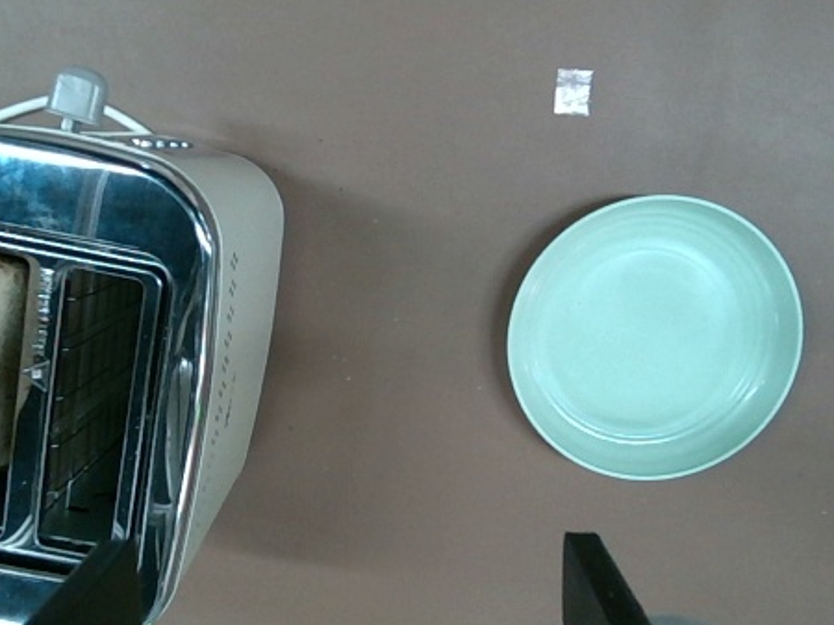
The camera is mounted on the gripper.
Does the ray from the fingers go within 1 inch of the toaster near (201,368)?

no

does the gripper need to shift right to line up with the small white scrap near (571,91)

yes

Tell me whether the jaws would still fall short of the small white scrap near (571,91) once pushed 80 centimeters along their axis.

no

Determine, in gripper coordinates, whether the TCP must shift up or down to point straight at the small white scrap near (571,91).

up

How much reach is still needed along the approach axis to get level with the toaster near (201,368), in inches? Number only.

6.5

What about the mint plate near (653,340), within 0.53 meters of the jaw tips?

yes

